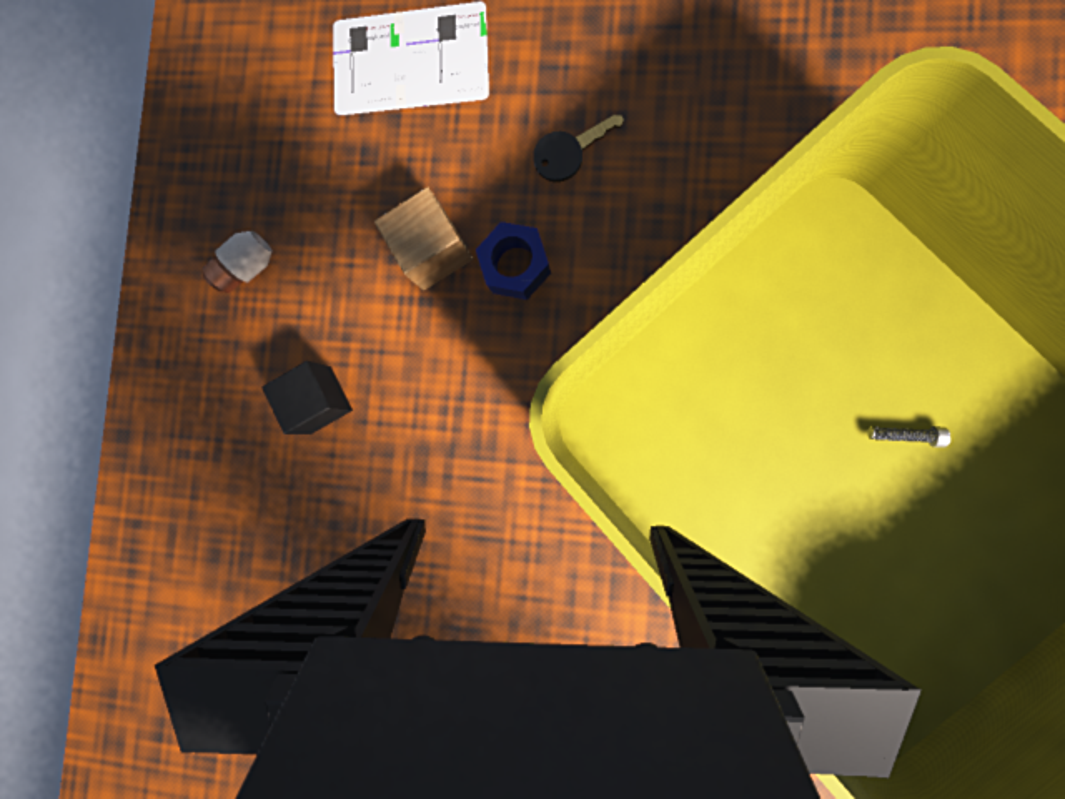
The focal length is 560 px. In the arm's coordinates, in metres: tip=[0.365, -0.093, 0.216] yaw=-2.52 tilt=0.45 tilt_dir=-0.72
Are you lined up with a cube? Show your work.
Cube: at (307, 398)
Spot straight below the gripper: (566, 485)
Gap right in the picture: about -0.125 m
Gap up in the picture: about 0.039 m
Picture right, in the arm's axes = (cos(yaw), sin(yaw)) = (cos(-2.52), sin(-2.52)) = (-0.813, -0.582)
Picture up, in the arm's axes = (-sin(yaw), cos(yaw)) = (0.582, -0.813)
Move = gap right * picture right + gap up * picture up = -0.125 * (-0.813, -0.582) + 0.039 * (0.582, -0.813) = (0.124, 0.041) m
New position = tip + move = (0.365, -0.093) + (0.124, 0.041) = (0.489, -0.052) m
Distance to move = sqrt(0.124^2 + 0.041^2) = 0.131 m
Lined up (within 0.02 m)? 0.131 >= 0.02, so no
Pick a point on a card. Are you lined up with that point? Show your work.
Card: at (411, 59)
Spot straight below the gripper: (566, 485)
Gap right in the picture: about -0.088 m
Gap up in the picture: about 0.227 m
Picture right, in the arm's axes = (cos(yaw), sin(yaw)) = (cos(-2.52), sin(-2.52)) = (-0.813, -0.582)
Picture up, in the arm's axes = (-sin(yaw), cos(yaw)) = (0.582, -0.813)
Move = gap right * picture right + gap up * picture up = -0.088 * (-0.813, -0.582) + 0.227 * (0.582, -0.813) = (0.204, -0.133) m
New position = tip + move = (0.365, -0.093) + (0.204, -0.133) = (0.569, -0.226) m
Distance to move = sqrt(0.204^2 + (-0.133)^2) = 0.244 m
Lined up (within 0.02 m)? 0.244 >= 0.02, so no
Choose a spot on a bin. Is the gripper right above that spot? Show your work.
Bin: at (842, 350)
Spot straight below the gripper: (566, 485)
Gap right in the picture: about 0.129 m
Gap up in the picture: about 0.069 m
Picture right, in the arm's axes = (cos(yaw), sin(yaw)) = (cos(-2.52), sin(-2.52)) = (-0.813, -0.582)
Picture up, in the arm's axes = (-sin(yaw), cos(yaw)) = (0.582, -0.813)
Move = gap right * picture right + gap up * picture up = 0.129 * (-0.813, -0.582) + 0.069 * (0.582, -0.813) = (-0.065, -0.131) m
New position = tip + move = (0.365, -0.093) + (-0.065, -0.131) = (0.300, -0.224) m
Distance to move = sqrt((-0.065)^2 + (-0.131)^2) = 0.146 m
Lined up (within 0.02 m)? 0.146 >= 0.02, so no
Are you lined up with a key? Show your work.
Key: at (568, 150)
Spot straight below the gripper: (566, 485)
Gap right in the picture: about -0.003 m
Gap up in the picture: about 0.171 m
Picture right, in the arm's axes = (cos(yaw), sin(yaw)) = (cos(-2.52), sin(-2.52)) = (-0.813, -0.582)
Picture up, in the arm's axes = (-sin(yaw), cos(yaw)) = (0.582, -0.813)
Move = gap right * picture right + gap up * picture up = -0.003 * (-0.813, -0.582) + 0.171 * (0.582, -0.813) = (0.102, -0.137) m
New position = tip + move = (0.365, -0.093) + (0.102, -0.137) = (0.467, -0.230) m
Distance to move = sqrt(0.102^2 + (-0.137)^2) = 0.171 m
Lined up (within 0.02 m)? 0.171 >= 0.02, so no
